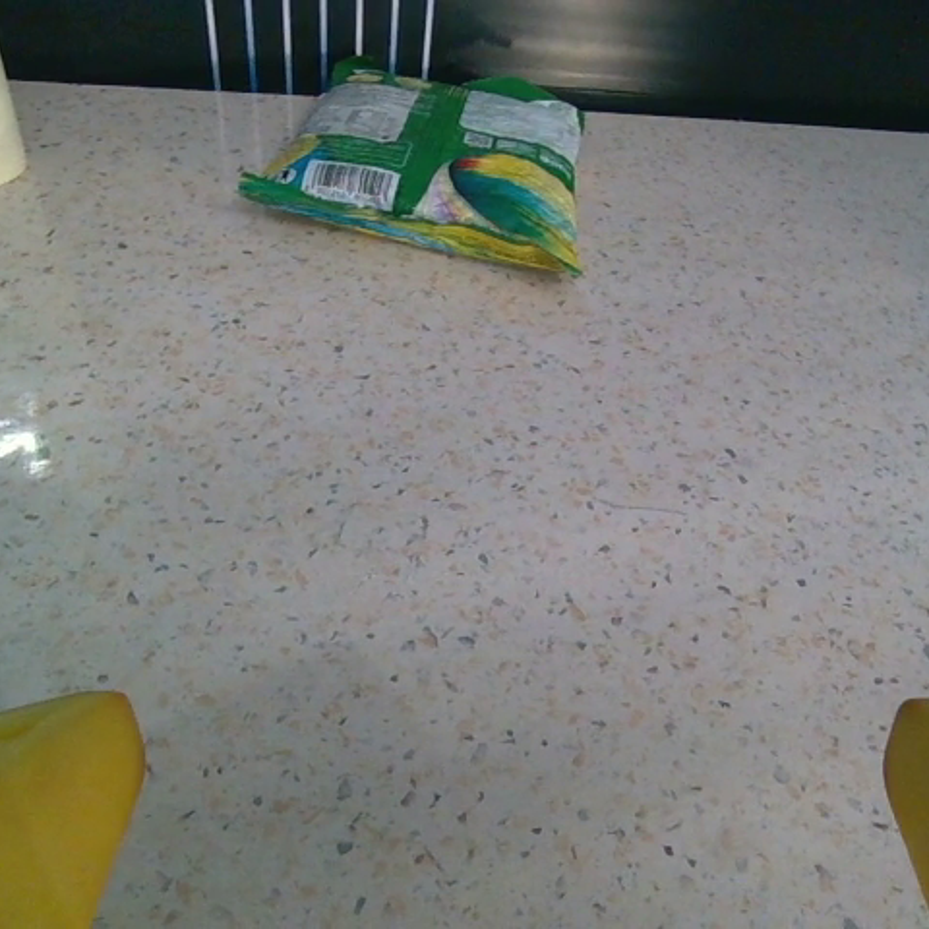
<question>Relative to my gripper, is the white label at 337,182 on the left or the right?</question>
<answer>left</answer>
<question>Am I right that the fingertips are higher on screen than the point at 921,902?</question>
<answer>yes</answer>
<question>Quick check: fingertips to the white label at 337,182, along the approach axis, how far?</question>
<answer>approximately 24.1cm</answer>
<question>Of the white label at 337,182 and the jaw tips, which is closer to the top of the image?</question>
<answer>the white label at 337,182</answer>
